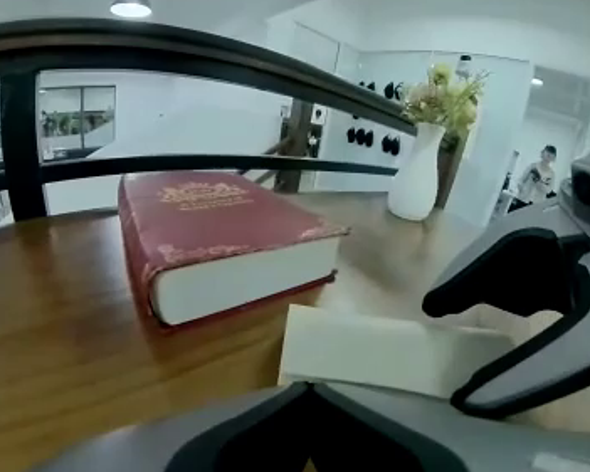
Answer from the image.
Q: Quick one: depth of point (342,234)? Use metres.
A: Point (342,234) sits about 0.230m away.
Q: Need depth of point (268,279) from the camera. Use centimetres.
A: 19.7cm or so.
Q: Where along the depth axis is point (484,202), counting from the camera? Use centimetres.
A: Roughly 266.9cm.
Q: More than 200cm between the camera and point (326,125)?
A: yes
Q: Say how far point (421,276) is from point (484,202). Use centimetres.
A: My estimate is 325.4cm.
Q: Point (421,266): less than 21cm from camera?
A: no
